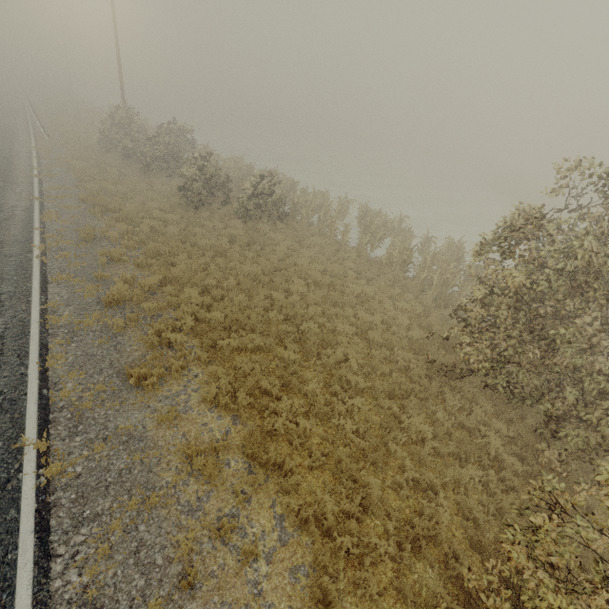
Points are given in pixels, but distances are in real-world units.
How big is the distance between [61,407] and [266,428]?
14.4 feet

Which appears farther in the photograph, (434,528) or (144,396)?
(144,396)

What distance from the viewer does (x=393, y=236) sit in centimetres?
1598

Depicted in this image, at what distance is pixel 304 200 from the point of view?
790 inches

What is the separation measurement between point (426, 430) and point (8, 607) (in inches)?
295

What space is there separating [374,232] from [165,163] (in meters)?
15.8

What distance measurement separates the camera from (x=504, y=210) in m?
32.6

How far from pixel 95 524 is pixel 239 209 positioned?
14269mm

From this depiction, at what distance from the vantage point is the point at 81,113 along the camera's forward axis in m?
34.5

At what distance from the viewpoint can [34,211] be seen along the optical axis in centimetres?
1370

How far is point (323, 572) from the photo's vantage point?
4.96m

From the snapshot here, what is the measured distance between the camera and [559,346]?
6270 millimetres

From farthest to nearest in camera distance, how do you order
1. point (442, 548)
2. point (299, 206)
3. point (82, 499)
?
point (299, 206) → point (442, 548) → point (82, 499)

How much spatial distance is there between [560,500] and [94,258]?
14279 mm

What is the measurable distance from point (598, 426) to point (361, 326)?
606 cm

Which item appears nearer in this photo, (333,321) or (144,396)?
(144,396)

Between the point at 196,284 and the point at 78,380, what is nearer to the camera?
the point at 78,380

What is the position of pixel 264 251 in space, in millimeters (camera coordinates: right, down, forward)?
(-1836, -2397, 13820)

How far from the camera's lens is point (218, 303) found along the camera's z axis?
33.7 feet

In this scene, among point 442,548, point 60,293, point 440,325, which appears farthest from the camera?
point 440,325

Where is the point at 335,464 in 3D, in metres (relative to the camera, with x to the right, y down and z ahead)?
(0.61, 3.14, 5.96)

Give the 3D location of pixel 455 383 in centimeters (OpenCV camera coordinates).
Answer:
(419, 221, 846)

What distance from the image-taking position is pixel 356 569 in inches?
202
